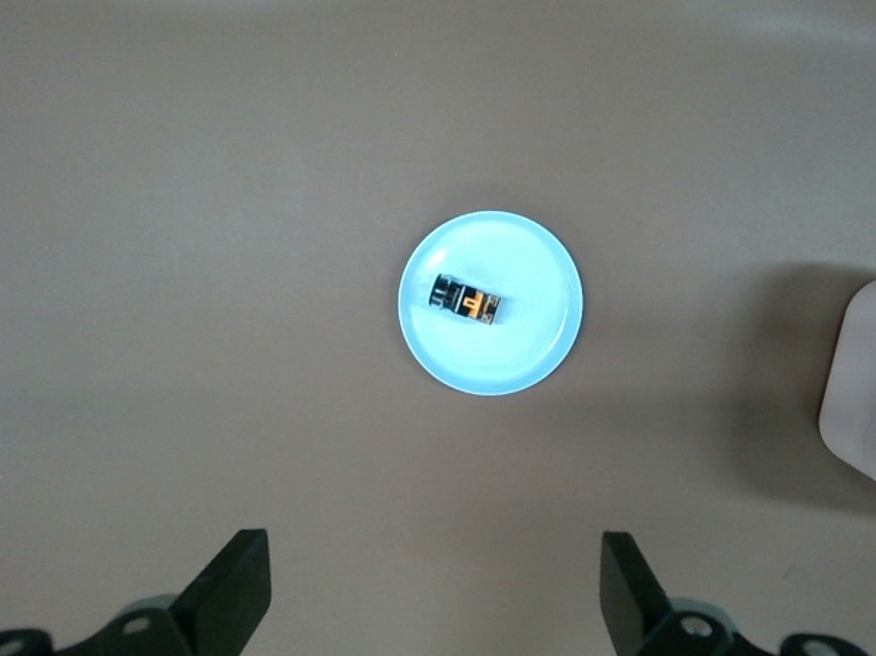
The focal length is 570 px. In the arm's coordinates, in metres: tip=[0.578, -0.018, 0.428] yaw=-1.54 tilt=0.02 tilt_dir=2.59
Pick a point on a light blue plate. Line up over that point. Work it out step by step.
Light blue plate: pixel (502, 255)
Going straight down, the gripper lands at: (465, 366)
Offset right in the image ~ 0.040 m
Offset up in the image ~ 0.115 m
Image right, in the arm's axes = (cos(yaw), sin(yaw)) = (cos(-1.54), sin(-1.54)) = (0.031, -1.000)
Image up, in the arm's axes = (-sin(yaw), cos(yaw)) = (1.000, 0.031)
Move = offset right * image right + offset up * image up = 0.040 * (0.031, -1.000) + 0.115 * (1.000, 0.031) = (0.116, -0.036) m
Goal = tip + move = (0.578, -0.018) + (0.116, -0.036) = (0.694, -0.054) m
Length of the move = sqrt(0.116**2 + (-0.036)**2) = 0.121 m
Lined up before moving (within 0.02 m)? 0.121 >= 0.02, so no
